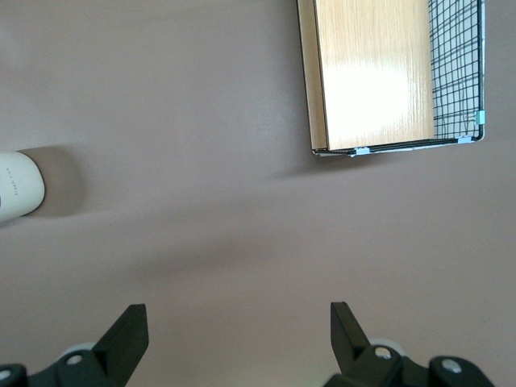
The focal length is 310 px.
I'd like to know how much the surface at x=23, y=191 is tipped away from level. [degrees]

86

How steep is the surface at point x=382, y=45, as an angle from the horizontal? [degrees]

1

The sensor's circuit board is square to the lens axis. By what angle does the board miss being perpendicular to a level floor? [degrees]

83

